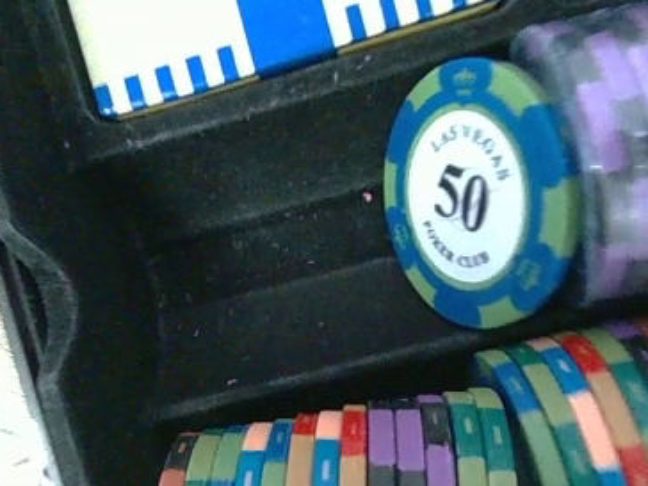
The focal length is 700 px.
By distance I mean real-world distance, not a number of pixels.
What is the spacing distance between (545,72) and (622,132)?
14 millimetres

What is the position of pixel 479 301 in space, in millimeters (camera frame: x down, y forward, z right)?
(9, 104, 23)

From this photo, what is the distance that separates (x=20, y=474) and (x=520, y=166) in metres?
0.116

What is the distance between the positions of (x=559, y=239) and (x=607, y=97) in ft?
0.059

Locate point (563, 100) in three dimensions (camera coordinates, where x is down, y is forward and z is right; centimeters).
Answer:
(-1.7, 8.8, 3.0)

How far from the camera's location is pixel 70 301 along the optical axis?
0.340 feet

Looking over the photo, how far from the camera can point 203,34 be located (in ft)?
0.357

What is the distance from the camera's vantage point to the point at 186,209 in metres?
0.124

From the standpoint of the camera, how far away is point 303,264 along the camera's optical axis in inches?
4.98

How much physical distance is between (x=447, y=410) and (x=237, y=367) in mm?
39

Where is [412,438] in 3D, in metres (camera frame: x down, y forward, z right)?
(0.025, 0.088, 0.011)

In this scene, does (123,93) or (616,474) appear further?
(123,93)

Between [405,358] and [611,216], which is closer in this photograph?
[611,216]

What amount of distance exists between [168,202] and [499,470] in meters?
0.072

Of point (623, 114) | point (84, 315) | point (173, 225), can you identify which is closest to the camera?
point (623, 114)

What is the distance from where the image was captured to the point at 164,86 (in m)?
0.110

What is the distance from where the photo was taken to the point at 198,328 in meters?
0.125

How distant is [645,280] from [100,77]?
8.5cm

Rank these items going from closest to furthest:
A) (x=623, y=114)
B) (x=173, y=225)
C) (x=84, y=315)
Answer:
1. (x=623, y=114)
2. (x=84, y=315)
3. (x=173, y=225)

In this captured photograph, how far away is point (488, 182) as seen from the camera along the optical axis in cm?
10.0

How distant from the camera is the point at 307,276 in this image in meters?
0.126

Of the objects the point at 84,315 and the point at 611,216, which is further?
the point at 84,315

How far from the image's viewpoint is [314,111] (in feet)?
0.367
